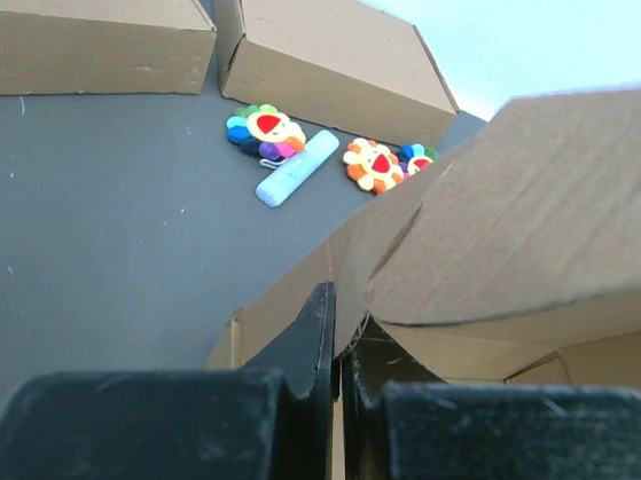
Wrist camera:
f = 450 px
<question>At what distance from the camera does pixel column 401, row 147 appear?
[A] 99cm [B] 49cm</question>
<answer>B</answer>
<question>what's the real distance pixel column 422, row 282 to pixel column 212, row 110
[A] 82cm [B] 53cm [C] 35cm [D] 125cm</question>
<answer>C</answer>
<question>Need depth of pixel column 422, row 282 from the camera.
[A] 5cm [B] 10cm</question>
<answer>B</answer>
<question>Report the point-to-point distance between pixel column 70, row 197 and pixel column 415, row 369.
[A] 45cm [B] 28cm</question>
<answer>B</answer>
<question>how far apart pixel column 384, row 32 and pixel column 401, row 147
[A] 34cm [B] 3cm [C] 16cm [D] 7cm</question>
<answer>C</answer>
<question>In this picture, how far from the camera is pixel column 212, row 110?
[A] 74cm [B] 40cm [C] 136cm</question>
<answer>B</answer>
<question>How far away does pixel column 70, row 197 sit from the point where this was shot?
[A] 15cm [B] 29cm</question>
<answer>B</answer>
<question>Quick one: depth of pixel column 384, row 32?
[A] 54cm [B] 31cm [C] 18cm</question>
<answer>A</answer>
